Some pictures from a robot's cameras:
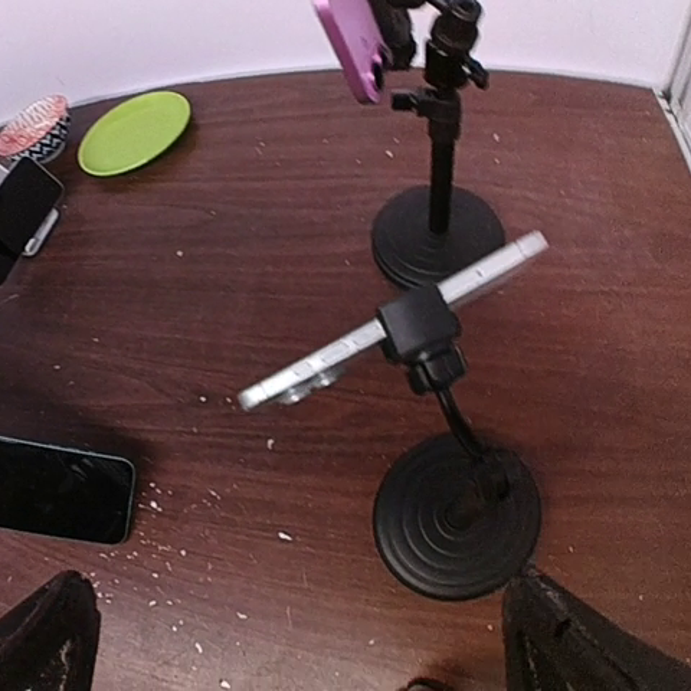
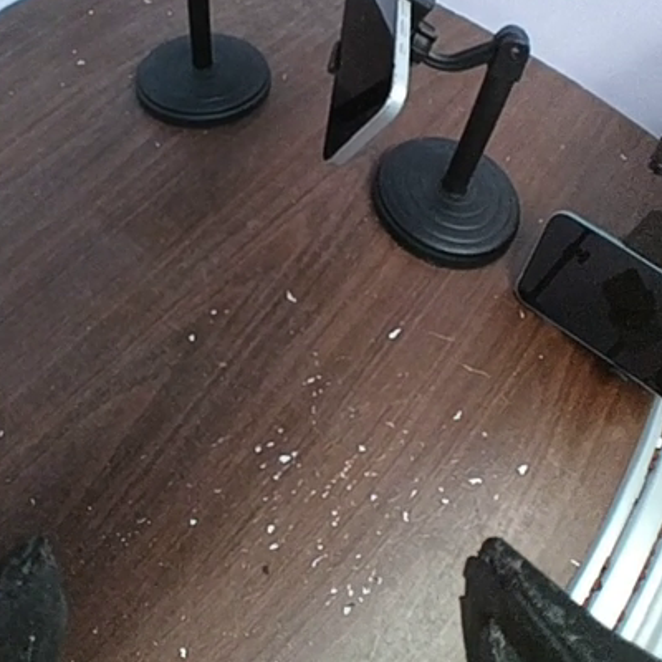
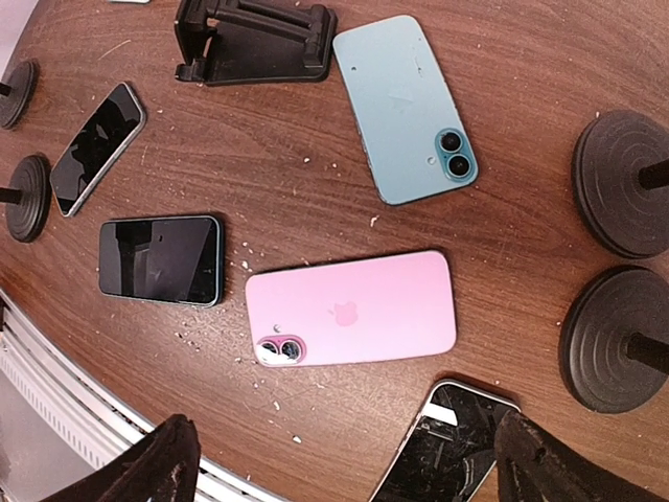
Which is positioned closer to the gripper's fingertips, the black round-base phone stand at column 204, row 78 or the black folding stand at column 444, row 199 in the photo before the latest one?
the black folding stand
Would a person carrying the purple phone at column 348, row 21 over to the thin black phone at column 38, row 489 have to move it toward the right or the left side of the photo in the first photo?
left
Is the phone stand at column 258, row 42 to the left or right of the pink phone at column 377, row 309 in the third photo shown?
left
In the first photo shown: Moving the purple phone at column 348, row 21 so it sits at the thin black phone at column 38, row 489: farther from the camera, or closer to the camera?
farther
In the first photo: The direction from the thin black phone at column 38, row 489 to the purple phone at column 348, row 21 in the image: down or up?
up
